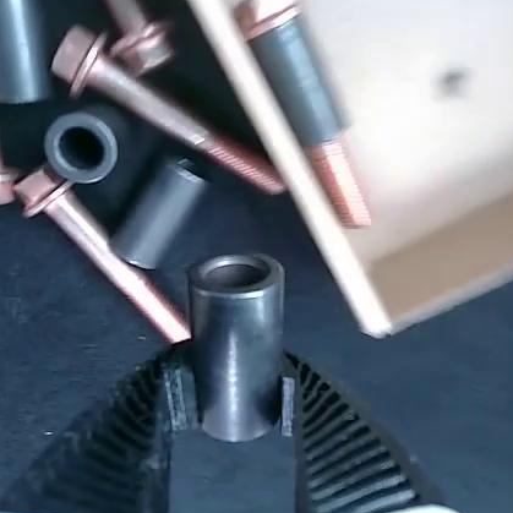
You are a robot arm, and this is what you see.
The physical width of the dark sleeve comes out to 1.9 cm.
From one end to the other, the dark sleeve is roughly 4.2 cm.
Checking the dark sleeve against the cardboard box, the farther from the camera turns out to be the cardboard box.
